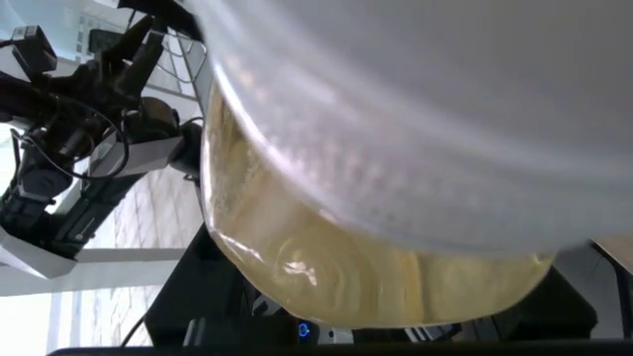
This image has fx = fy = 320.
Prompt: Checking: how far is point (155, 46) from my camera right now?
Response: ~47.3 cm

Prompt: What's the range from the camera to point (76, 206)?
Response: ~47.6 cm

Prompt: Depth reading at point (101, 184)?
Response: ~47.3 cm

